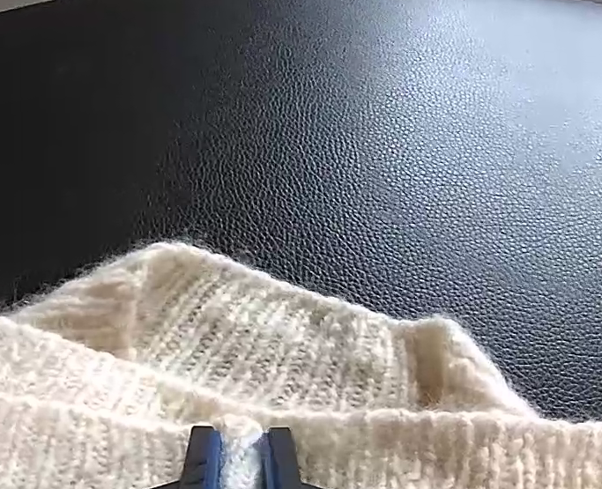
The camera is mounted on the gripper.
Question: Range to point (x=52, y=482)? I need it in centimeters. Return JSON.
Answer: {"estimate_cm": 11.0}

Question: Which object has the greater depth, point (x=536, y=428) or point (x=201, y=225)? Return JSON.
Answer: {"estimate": "point (x=201, y=225)"}

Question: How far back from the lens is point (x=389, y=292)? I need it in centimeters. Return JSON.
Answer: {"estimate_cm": 14.4}

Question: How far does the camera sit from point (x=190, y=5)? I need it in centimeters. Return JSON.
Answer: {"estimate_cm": 27.5}

